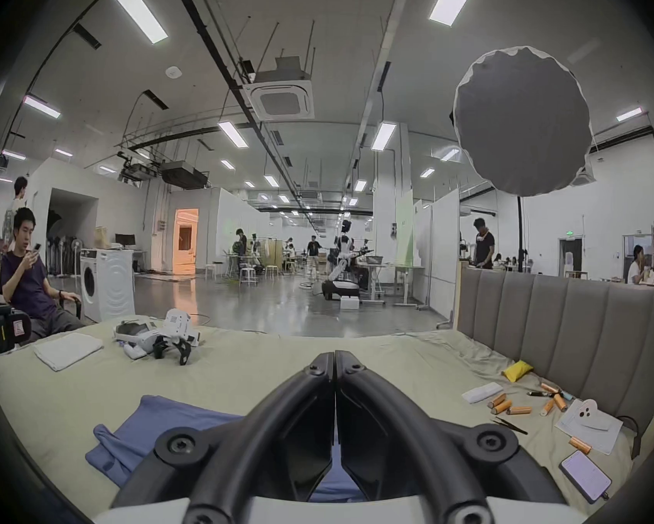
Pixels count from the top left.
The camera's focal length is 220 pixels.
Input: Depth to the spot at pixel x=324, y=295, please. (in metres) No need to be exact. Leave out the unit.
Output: 4.14
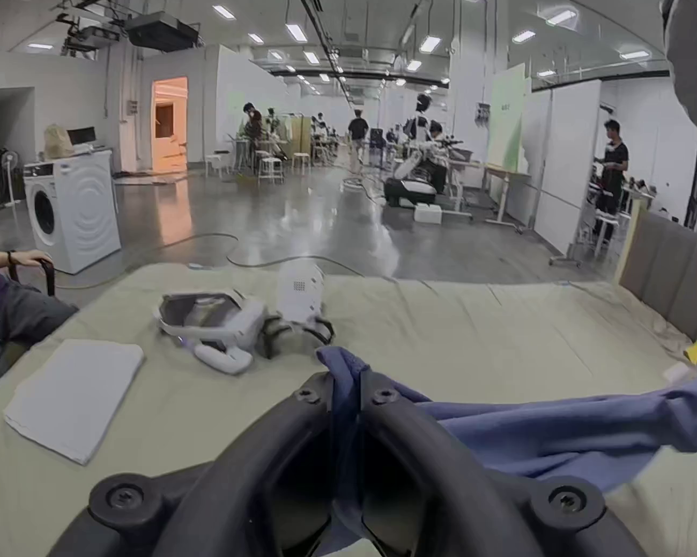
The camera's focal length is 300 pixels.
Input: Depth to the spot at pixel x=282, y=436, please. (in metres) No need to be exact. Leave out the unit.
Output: 0.08
